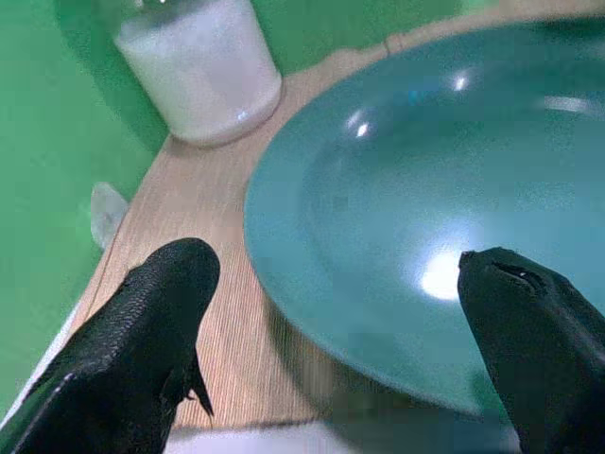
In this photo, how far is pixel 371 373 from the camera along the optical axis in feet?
0.366

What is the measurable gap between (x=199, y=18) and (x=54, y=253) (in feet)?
0.601

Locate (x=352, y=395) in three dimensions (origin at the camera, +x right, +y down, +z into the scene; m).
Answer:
(0.018, 0.064, 0.145)

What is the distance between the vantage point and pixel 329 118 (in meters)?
0.245

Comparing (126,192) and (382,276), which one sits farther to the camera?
(126,192)

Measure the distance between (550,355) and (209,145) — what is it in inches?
11.61

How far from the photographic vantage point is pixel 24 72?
9.72 inches

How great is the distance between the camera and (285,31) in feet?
1.150

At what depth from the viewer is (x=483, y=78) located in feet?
0.747

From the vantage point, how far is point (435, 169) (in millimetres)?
205

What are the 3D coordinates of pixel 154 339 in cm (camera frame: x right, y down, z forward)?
(-2.6, 2.0, 6.7)

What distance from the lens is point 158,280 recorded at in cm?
7.4

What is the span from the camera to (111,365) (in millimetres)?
58

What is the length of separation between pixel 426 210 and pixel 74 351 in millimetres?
162

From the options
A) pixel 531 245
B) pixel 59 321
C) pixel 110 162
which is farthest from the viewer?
pixel 110 162

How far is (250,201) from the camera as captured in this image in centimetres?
19.4

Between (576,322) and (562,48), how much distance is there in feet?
0.666

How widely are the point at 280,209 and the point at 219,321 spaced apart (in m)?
0.063

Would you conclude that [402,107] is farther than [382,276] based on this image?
Yes

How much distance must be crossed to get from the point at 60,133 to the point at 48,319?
123 millimetres

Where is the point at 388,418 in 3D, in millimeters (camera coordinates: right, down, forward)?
(29, 67, 135)

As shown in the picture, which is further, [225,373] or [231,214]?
[231,214]

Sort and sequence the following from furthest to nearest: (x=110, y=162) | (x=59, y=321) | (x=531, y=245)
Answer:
(x=110, y=162) → (x=59, y=321) → (x=531, y=245)
